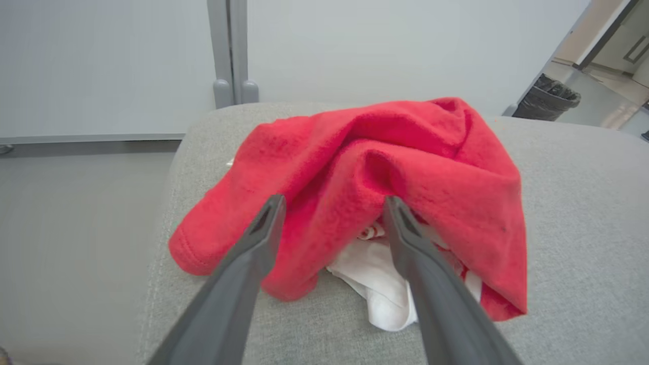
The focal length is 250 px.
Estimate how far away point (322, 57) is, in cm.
63.2
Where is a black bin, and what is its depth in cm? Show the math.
Position in the image: (550, 98)
Opposite edges: (527, 93), (561, 114)
Span in pixels = sqrt((561 - 527)^2 + (114 - 93)^2) = 40 px
True span ≈ 14.8 cm
Depth = focal length * true span / span in pixels = 250 * 14.8 / 40 = 92.5 cm
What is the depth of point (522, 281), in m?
0.14
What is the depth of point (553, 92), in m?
1.01
